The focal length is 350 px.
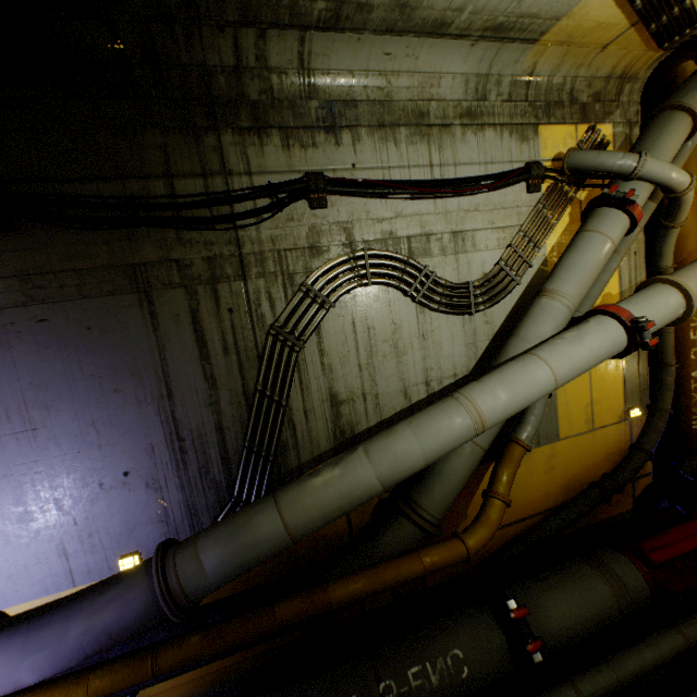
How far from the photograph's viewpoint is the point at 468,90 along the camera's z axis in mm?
4359

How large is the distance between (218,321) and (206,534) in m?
2.07

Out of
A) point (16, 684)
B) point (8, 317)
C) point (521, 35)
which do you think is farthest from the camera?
point (521, 35)

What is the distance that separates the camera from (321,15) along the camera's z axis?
3.27 meters

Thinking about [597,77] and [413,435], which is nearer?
[413,435]

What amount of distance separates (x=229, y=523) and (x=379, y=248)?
10.9 feet

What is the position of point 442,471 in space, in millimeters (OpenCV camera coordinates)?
(1080, 1404, 3994)

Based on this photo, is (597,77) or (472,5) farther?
(597,77)

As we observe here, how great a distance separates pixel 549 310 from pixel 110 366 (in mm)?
4931

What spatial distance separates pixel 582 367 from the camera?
12.2 feet

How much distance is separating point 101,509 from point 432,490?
141 inches

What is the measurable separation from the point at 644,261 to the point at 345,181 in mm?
4899

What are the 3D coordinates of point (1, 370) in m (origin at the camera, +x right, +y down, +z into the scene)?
(-3.32, 0.21, 3.33)

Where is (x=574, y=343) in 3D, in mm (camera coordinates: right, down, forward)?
(2424, -53, 3738)

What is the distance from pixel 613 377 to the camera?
18.0 feet

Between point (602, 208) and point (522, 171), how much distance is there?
1.10 m

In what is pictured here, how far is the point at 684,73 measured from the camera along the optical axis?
500 centimetres

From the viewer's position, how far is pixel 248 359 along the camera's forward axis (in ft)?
12.9

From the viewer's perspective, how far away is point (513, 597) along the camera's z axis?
3814mm

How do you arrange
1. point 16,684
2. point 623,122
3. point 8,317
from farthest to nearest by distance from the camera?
point 623,122 > point 8,317 > point 16,684

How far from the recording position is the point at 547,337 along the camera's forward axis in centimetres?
414

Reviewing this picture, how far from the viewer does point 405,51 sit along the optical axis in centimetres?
387

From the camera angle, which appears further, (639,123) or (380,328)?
(639,123)
